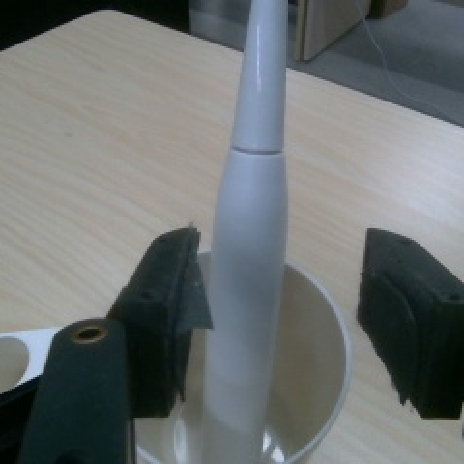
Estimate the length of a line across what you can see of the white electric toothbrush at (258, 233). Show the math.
True size ≈ 2.2 cm
Endpoints: (213, 228), (284, 236)
Apparent size = √((284 − 213)² + (236 − 228)²) = 71 px
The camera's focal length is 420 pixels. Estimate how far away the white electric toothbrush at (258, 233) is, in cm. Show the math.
Distance from the camera = focal length × true size / apparent size = 420 × 2.2 / 71 = 13.0 cm
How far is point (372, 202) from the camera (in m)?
0.31
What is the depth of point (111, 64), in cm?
44.0
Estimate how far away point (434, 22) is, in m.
2.26
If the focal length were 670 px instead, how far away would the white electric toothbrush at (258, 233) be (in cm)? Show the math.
Distance from the camera = focal length × true size / apparent size = 670 × 2.2 / 71 = 20.8 cm
